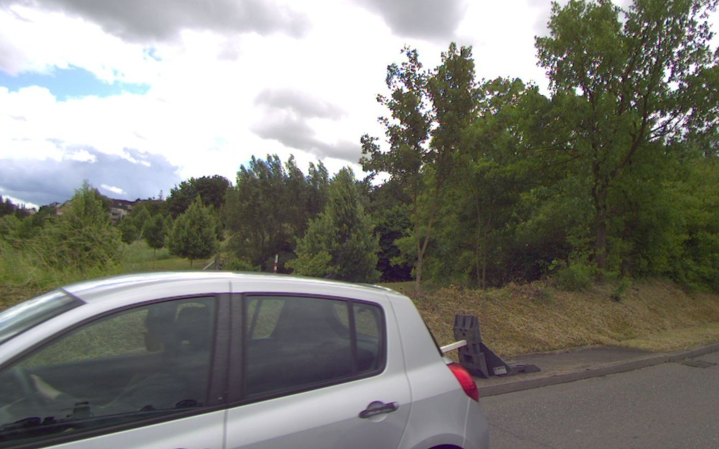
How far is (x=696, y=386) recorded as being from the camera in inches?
269

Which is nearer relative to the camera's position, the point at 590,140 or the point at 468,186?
the point at 590,140

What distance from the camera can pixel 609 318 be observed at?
38.9 feet

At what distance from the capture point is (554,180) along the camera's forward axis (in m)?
15.8

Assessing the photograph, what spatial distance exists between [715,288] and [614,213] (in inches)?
321

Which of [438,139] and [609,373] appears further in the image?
[438,139]

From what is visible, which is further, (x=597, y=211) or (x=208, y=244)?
(x=208, y=244)

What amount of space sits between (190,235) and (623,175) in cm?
4072

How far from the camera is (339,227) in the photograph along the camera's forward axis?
28125mm

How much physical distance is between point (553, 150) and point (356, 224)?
11404 millimetres

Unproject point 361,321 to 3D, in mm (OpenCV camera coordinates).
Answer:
(10, 460, 2628)

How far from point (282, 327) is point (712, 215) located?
1965 cm

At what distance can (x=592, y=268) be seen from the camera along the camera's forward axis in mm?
14843

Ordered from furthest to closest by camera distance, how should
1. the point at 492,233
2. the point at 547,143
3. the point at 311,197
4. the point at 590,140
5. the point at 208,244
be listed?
the point at 311,197 > the point at 208,244 > the point at 492,233 > the point at 547,143 > the point at 590,140

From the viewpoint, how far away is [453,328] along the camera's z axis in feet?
9.64

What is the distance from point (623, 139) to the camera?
14.3m

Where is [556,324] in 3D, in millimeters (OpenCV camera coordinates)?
(3871, 1883, 10470)

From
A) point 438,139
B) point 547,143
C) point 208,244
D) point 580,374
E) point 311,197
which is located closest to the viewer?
point 580,374

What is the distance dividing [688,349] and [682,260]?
341 inches

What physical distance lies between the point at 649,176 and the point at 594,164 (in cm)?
250

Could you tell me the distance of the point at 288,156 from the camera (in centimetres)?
6714

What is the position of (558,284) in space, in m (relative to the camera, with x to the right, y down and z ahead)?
(4.85, 1.42, 13.03)

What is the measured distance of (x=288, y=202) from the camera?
65.6m
